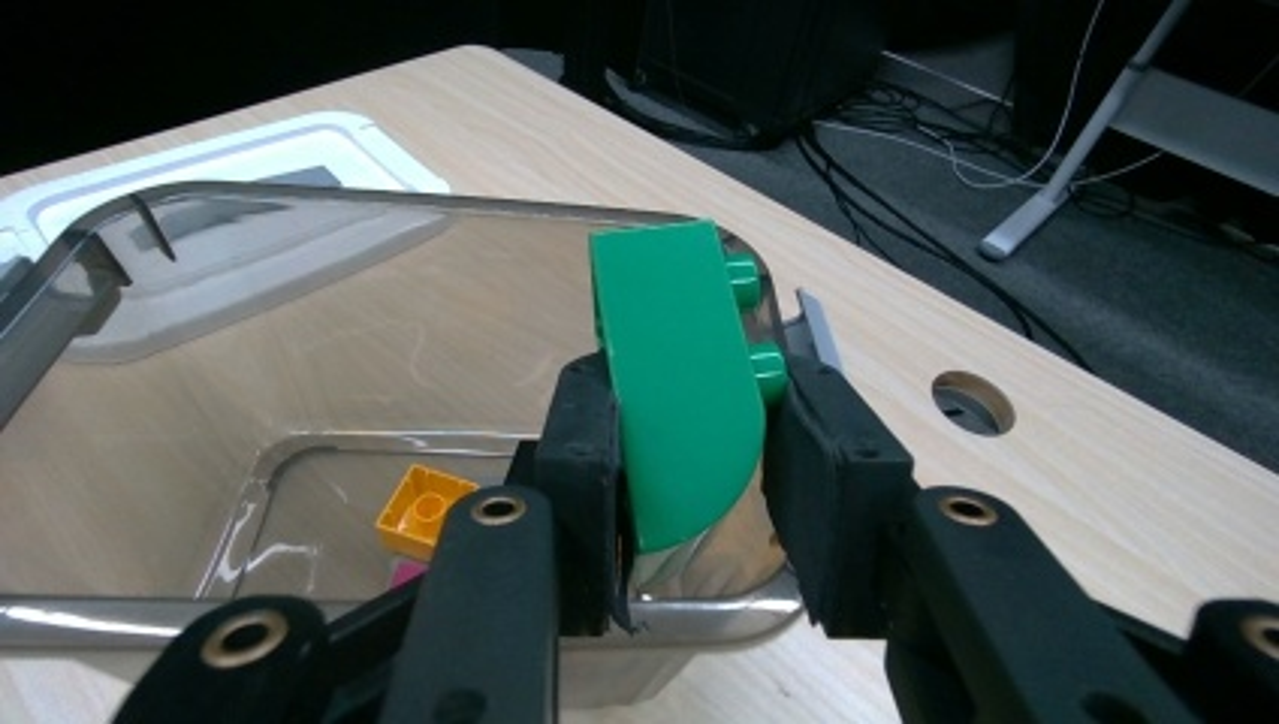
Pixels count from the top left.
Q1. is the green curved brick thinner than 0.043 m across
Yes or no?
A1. yes

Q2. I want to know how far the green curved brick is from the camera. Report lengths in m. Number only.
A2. 0.093

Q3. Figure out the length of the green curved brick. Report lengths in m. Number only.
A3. 0.044

